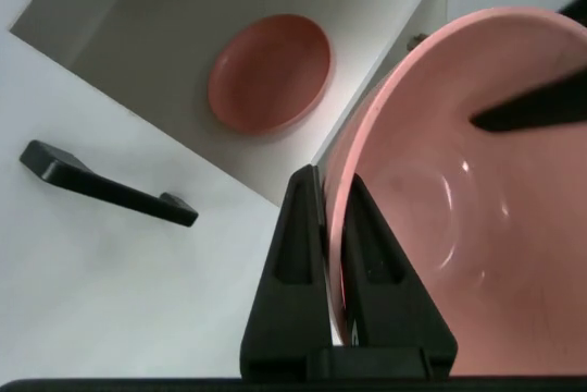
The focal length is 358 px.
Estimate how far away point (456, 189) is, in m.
0.185
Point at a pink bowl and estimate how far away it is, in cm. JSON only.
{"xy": [498, 218], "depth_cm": 18.5}
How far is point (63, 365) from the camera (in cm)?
23.5
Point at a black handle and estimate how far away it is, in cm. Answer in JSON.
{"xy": [107, 186], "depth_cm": 18.2}
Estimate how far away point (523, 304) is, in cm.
17.4
